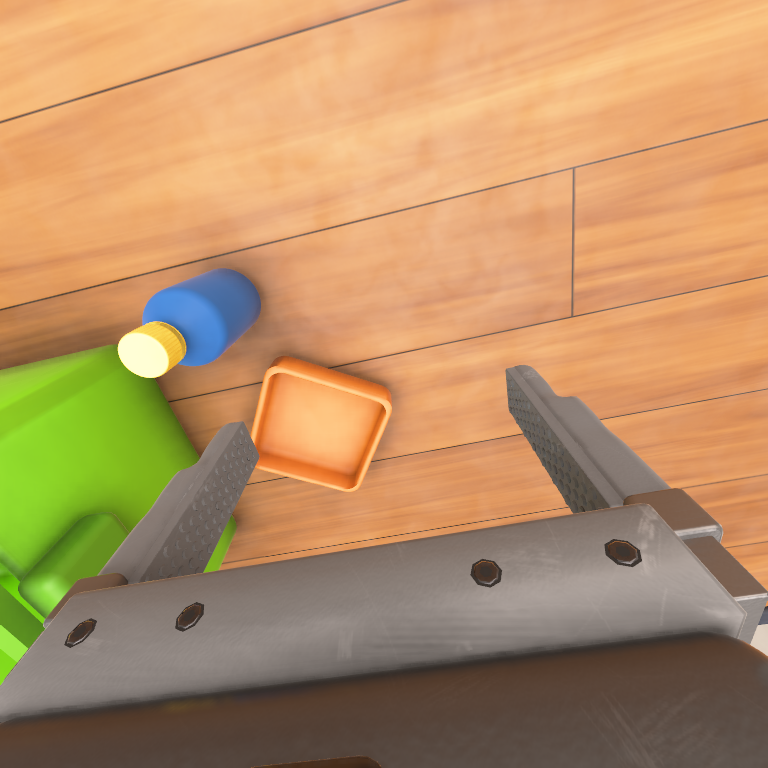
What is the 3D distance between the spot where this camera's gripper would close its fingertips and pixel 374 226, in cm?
19.9

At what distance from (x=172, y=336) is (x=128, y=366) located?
2.9cm

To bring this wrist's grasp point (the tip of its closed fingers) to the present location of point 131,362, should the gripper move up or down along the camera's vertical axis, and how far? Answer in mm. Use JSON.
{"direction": "up", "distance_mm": 25}

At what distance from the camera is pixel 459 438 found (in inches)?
15.29

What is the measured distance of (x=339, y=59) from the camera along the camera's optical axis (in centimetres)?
24.7

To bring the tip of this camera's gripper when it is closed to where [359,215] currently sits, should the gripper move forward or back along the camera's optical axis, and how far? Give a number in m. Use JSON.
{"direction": "forward", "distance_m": 0.136}

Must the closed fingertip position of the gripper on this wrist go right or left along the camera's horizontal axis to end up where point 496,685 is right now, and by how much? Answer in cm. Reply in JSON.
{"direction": "right", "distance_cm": 1.7}

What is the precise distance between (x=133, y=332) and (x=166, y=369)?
2.5 cm

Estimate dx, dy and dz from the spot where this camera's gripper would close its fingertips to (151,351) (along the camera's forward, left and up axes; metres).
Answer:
(0.047, 0.126, 0.031)

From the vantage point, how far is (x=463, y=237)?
298mm

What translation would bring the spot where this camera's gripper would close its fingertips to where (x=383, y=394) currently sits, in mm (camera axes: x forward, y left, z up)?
(183, -3, 3)

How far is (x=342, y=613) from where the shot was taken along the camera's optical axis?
56 mm

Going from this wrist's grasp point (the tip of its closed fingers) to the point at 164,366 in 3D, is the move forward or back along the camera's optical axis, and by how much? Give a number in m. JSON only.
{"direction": "forward", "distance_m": 0.051}

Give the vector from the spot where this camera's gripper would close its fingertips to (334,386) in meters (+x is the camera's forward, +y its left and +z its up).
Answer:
(0.169, 0.041, 0.011)

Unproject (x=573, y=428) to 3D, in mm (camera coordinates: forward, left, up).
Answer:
(102, -53, -13)

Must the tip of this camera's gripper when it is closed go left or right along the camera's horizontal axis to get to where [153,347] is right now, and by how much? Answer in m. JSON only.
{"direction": "left", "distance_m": 0.124}

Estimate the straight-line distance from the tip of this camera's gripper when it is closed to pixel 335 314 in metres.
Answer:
0.193

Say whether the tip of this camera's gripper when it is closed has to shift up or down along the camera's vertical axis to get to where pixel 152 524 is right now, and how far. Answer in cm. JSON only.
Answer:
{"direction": "down", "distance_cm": 2.8}

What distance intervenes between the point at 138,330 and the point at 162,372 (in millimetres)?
26

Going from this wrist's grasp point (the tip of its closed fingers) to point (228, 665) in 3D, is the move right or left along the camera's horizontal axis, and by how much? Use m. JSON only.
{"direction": "left", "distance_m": 0.019}
